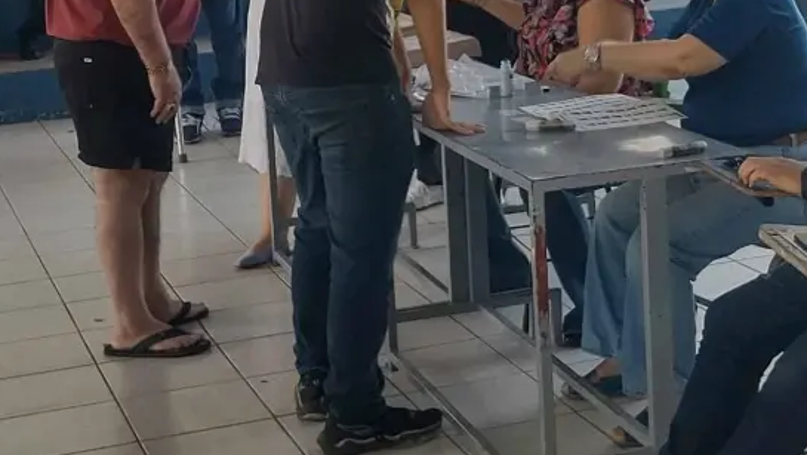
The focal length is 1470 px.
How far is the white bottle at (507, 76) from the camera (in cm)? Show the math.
Opposite edges: (505, 60), (507, 97)
Physical span ≈ 9.5 cm
Span in pixels = √((507 - 505)² + (97 - 60)²) = 37 px
Depth = focal length × physical span / span in pixels = 1470 × 9.5 / 37 = 377.4 cm
